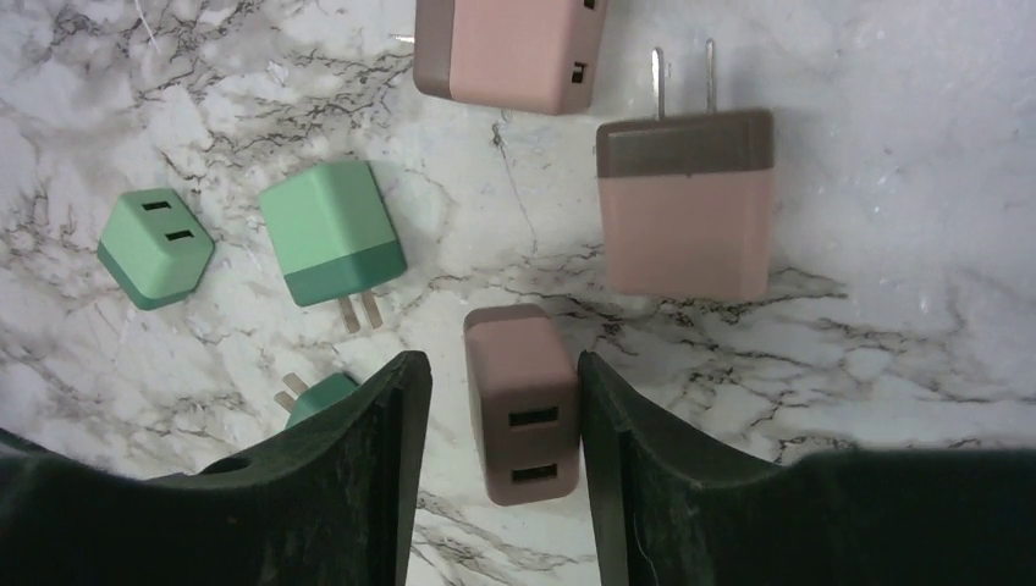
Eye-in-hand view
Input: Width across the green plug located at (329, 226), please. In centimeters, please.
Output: 4.5 centimeters
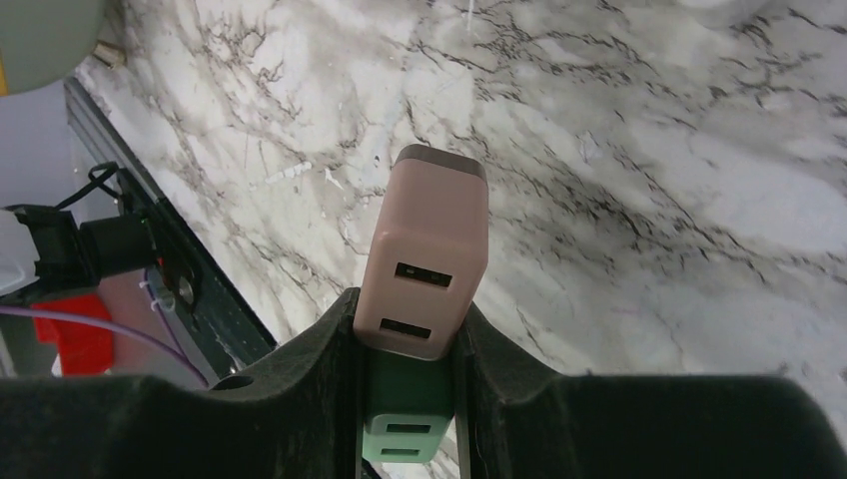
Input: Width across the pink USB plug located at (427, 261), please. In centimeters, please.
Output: 2.5 centimeters
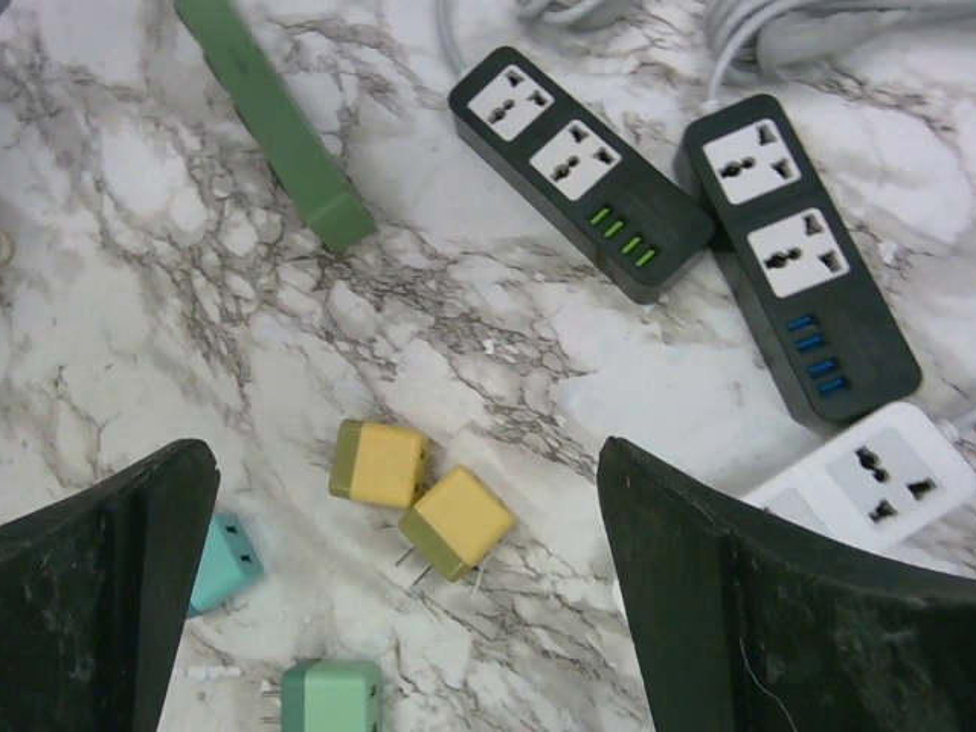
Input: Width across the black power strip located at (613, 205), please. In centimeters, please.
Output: 5.3 centimeters
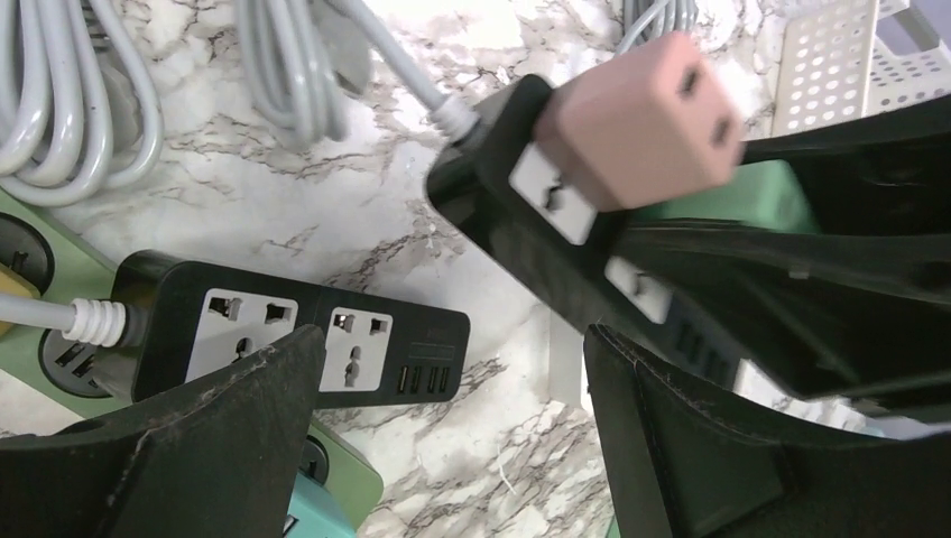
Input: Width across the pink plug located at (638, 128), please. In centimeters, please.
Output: 5.0 centimeters
